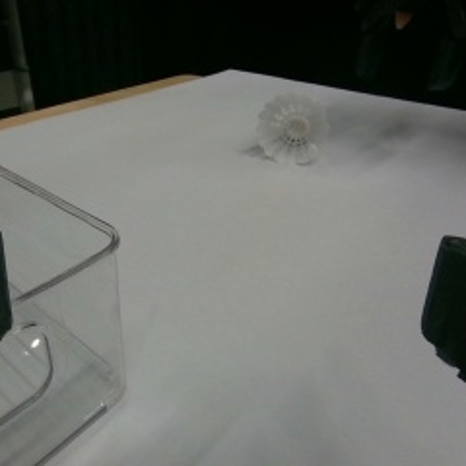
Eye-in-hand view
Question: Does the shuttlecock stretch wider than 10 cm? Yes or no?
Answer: No.

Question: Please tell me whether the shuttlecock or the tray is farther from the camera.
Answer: shuttlecock

